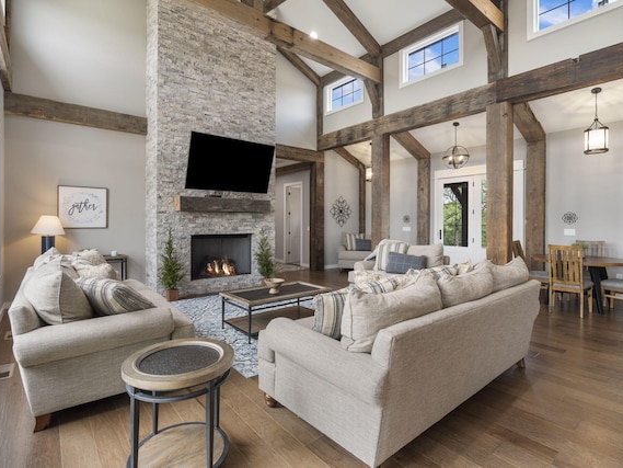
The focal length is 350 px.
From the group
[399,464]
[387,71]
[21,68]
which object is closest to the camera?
[399,464]

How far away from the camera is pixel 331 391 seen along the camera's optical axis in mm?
1792

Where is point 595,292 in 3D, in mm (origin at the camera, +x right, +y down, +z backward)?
(3817, 783, -4778)

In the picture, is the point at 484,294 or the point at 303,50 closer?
the point at 484,294

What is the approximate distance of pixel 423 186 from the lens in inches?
331

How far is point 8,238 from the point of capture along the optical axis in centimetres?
472

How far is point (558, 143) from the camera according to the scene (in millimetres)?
6433

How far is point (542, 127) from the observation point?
21.1ft

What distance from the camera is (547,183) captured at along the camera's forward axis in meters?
6.58

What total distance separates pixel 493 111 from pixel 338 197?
4373 millimetres

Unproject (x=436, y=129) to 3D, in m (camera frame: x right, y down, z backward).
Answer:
(2.64, -2.21, -7.42)

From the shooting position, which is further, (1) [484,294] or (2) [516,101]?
(2) [516,101]

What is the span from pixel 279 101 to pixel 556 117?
534 cm

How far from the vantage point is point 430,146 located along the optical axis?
8070 mm

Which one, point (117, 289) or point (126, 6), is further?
point (126, 6)

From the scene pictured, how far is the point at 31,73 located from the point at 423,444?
21.2ft

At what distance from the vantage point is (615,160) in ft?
19.2

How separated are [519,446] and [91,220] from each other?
590cm

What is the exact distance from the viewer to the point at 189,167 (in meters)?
5.58

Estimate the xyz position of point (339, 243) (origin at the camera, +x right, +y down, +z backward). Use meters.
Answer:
(0.74, 0.26, -9.18)

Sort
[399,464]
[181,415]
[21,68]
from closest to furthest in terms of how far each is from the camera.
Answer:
[399,464] → [181,415] → [21,68]

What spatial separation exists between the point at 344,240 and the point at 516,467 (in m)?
7.31

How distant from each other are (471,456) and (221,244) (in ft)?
17.2
